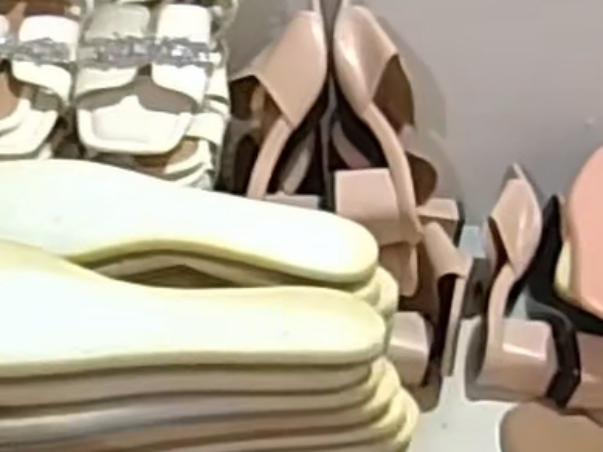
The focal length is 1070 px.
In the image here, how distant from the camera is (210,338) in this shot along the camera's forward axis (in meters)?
0.460

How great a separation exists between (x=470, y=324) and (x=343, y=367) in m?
0.476

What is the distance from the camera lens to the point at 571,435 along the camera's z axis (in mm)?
842

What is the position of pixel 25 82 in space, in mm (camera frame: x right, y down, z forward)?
(-187, -97, 730)

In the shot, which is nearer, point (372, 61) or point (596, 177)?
point (372, 61)

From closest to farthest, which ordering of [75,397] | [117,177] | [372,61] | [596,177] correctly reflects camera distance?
[75,397]
[117,177]
[372,61]
[596,177]

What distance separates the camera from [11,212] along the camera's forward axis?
1.852 ft

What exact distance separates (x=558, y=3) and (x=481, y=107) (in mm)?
117

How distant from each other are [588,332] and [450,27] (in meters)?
0.307

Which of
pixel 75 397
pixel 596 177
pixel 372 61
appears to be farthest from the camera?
pixel 596 177

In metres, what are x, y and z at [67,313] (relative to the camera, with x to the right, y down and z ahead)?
(-0.099, 0.037, 0.458)

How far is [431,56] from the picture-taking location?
99.7 centimetres

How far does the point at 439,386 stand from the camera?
863mm

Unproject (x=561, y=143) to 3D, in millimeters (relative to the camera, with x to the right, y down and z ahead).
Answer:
(248, -79, 1017)

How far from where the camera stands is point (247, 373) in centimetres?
46.4

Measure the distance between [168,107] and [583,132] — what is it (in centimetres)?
46.7

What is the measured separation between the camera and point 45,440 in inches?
17.39

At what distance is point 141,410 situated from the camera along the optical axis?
0.452m

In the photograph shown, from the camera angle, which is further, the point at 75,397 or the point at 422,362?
the point at 422,362

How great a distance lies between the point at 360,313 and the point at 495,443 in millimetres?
395

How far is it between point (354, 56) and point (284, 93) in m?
0.062

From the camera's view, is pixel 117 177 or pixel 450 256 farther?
pixel 450 256

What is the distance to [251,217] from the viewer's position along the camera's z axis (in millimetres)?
581
